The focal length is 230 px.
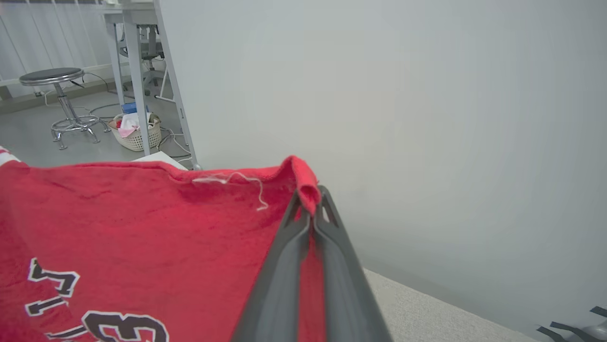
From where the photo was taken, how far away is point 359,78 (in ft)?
1.456

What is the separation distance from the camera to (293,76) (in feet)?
1.676

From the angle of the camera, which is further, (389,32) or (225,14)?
(225,14)

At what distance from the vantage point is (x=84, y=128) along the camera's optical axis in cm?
175.1

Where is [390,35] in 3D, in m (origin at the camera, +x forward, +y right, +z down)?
(0.388, 0.151, -0.227)

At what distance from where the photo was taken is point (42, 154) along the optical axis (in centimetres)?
151.3

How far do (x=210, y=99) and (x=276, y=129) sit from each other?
0.247 m

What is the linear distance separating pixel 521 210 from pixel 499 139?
5.67 inches

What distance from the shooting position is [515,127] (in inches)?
14.04

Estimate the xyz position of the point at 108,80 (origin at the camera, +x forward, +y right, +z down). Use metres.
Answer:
(2.708, -2.305, -1.072)

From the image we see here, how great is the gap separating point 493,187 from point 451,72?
0.721 feet

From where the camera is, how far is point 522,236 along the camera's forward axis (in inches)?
16.67

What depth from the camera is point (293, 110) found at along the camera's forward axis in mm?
552

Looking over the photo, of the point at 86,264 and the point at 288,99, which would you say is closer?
the point at 86,264

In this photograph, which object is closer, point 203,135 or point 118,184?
point 118,184

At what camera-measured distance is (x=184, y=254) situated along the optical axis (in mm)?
169

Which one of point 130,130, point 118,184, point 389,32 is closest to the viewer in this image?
point 118,184

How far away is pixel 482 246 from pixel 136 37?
1.464m

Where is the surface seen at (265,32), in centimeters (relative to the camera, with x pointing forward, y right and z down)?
(50.0, -7.8, -29.8)

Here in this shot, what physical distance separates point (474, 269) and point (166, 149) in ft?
5.559

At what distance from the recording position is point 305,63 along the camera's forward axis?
0.485 meters

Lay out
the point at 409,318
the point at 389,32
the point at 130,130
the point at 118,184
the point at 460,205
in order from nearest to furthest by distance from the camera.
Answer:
the point at 118,184, the point at 409,318, the point at 389,32, the point at 460,205, the point at 130,130

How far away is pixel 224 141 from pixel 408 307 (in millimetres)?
648
